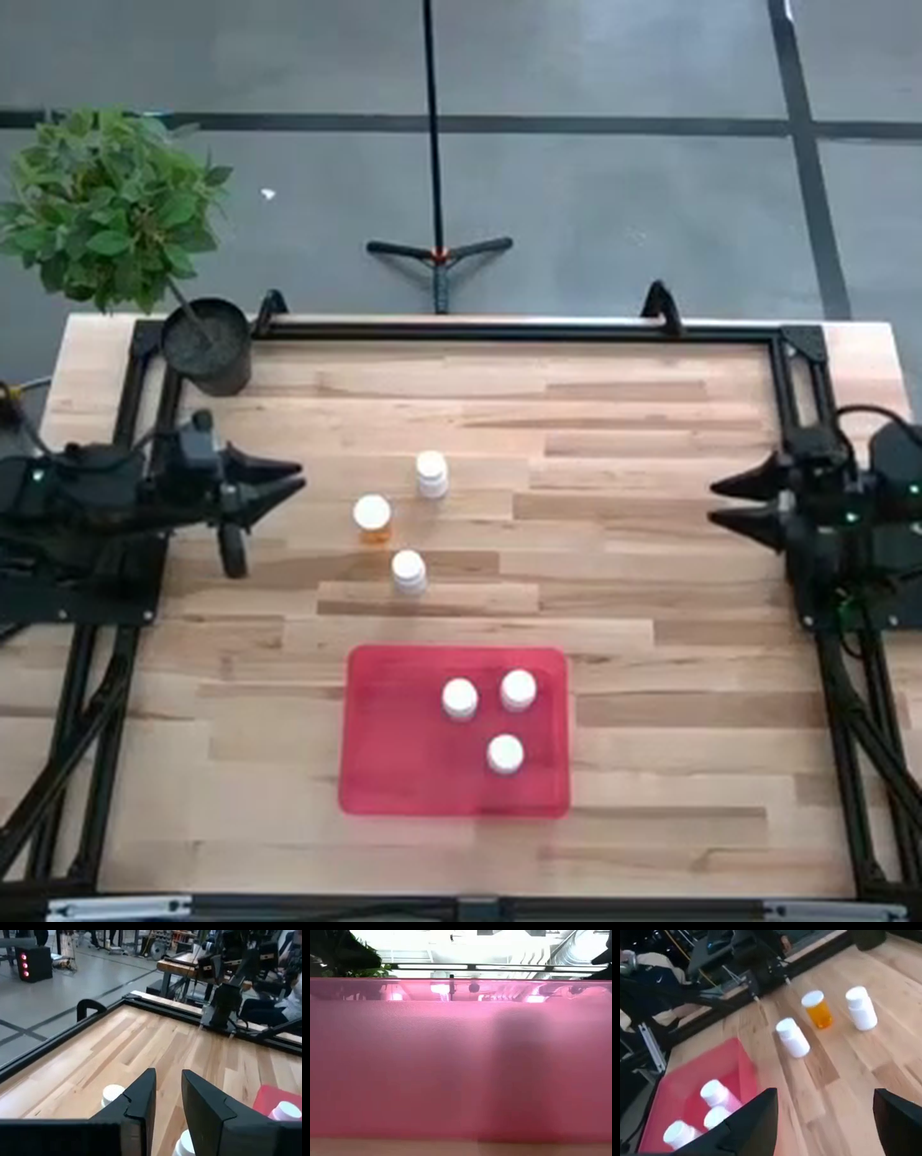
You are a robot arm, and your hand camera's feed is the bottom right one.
The z-distance from the camera to the table bottles at (818, 1009) is 48.9 centimetres.
